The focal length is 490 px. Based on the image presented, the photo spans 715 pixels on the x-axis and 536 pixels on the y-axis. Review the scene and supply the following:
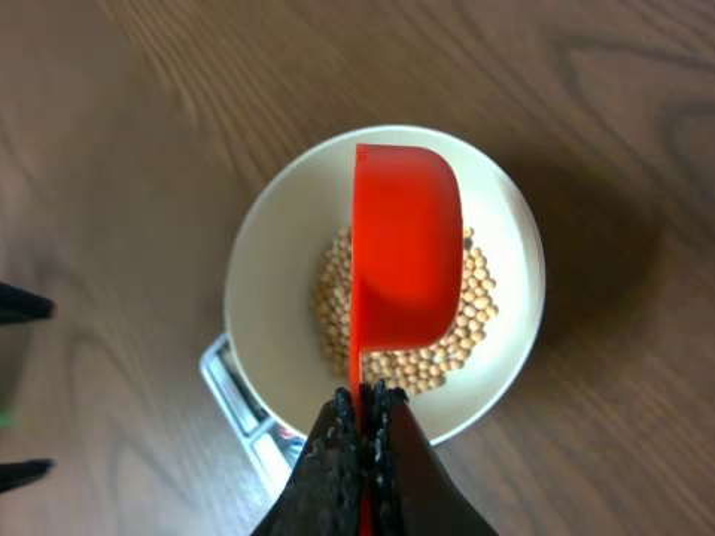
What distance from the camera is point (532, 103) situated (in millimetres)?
341

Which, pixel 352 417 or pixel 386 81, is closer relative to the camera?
pixel 352 417

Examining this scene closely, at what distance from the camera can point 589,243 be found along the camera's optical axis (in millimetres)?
305

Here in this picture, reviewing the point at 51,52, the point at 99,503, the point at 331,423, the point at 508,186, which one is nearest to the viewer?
the point at 331,423

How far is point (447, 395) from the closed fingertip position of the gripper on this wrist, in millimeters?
180

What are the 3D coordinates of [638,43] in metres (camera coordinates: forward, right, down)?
(0.325, 0.189, -0.151)

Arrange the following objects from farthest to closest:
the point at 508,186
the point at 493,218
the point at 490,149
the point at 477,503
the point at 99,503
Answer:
the point at 99,503, the point at 490,149, the point at 477,503, the point at 493,218, the point at 508,186

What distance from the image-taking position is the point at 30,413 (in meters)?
0.44

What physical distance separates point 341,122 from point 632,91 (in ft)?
0.69

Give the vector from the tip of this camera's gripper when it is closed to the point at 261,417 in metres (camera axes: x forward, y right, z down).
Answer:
(0.243, -0.066, 0.070)

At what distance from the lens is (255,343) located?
0.890ft

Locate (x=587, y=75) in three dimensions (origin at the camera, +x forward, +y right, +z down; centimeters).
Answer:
(33.2, 15.8, -13.3)

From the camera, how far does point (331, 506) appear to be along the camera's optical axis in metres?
0.06

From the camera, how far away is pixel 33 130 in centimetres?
55.4

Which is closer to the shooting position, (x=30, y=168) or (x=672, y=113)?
(x=672, y=113)

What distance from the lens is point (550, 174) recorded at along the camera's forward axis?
32.4 cm

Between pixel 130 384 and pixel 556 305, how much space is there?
0.34 metres

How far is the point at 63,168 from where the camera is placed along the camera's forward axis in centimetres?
51.5

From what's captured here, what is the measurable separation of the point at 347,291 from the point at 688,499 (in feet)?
0.71

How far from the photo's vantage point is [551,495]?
0.28m

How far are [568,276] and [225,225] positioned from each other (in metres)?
0.27

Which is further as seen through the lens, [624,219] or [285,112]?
[285,112]

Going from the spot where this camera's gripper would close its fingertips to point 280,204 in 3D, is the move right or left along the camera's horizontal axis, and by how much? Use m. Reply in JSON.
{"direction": "left", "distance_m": 0.044}

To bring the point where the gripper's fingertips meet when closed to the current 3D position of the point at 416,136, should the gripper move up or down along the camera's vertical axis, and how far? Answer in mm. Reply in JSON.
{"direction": "up", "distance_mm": 104}

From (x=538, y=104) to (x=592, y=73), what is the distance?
4.0cm

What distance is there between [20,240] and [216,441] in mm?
337

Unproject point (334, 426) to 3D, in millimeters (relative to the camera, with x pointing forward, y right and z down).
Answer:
(86, -4, 28)
